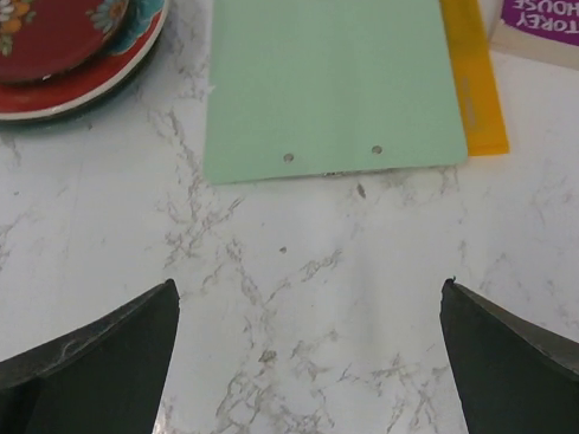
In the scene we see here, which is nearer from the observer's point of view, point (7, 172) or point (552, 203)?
point (552, 203)

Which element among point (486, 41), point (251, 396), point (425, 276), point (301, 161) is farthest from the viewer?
point (486, 41)

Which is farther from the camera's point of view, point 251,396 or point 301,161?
point 301,161

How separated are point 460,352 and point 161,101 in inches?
14.69

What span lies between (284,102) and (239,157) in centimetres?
6.6

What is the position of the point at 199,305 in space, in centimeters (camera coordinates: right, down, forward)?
(-6.8, 6.7, 35.2)

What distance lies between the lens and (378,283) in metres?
0.349

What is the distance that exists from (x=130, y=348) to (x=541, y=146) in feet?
1.255

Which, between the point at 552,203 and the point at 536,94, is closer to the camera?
the point at 552,203

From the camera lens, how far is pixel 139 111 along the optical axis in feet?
1.399

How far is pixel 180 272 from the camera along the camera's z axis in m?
0.364

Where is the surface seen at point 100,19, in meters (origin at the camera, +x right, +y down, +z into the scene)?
(-0.164, -0.171, 0.413)

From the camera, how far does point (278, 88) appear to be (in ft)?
1.372

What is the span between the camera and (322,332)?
33.7cm

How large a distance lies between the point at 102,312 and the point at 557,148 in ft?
1.290

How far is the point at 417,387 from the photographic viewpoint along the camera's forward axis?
317mm

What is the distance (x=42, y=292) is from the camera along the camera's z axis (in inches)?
14.39

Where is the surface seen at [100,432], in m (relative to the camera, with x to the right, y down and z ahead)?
(-0.039, 0.045, 0.096)

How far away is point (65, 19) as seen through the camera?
42.0cm

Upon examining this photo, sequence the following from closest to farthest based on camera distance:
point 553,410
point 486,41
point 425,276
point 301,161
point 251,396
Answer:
point 553,410 < point 251,396 < point 425,276 < point 301,161 < point 486,41

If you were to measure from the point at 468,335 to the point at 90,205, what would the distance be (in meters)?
0.348

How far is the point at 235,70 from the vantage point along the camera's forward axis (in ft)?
1.426

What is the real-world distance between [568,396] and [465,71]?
14.85 inches
